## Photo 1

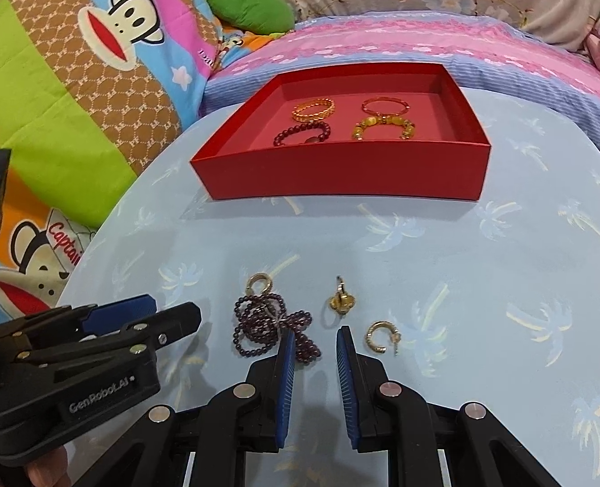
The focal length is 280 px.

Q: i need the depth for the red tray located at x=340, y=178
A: 206 mm
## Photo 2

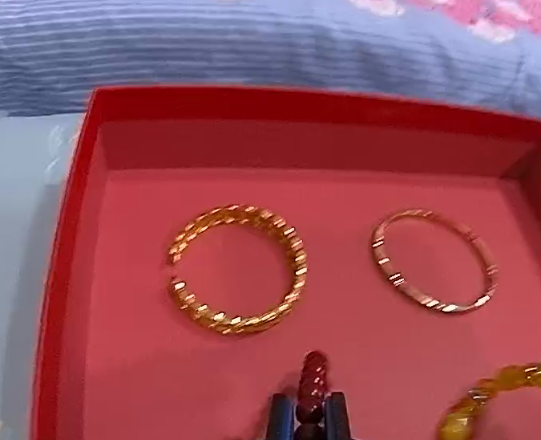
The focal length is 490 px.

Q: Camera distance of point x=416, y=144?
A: 242 mm
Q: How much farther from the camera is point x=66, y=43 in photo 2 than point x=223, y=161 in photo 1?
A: 52 mm
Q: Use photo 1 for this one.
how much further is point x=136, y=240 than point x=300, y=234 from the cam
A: 61 mm
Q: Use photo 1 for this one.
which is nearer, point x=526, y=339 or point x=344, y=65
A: point x=526, y=339
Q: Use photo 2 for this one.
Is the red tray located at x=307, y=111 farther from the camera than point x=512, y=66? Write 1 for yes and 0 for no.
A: 0
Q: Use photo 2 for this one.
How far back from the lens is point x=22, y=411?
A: 156 mm
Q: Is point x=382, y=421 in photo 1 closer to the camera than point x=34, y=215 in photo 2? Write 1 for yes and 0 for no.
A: 1
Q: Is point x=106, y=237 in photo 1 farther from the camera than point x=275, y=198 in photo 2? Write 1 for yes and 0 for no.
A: 1
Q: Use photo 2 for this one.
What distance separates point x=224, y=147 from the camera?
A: 231 mm
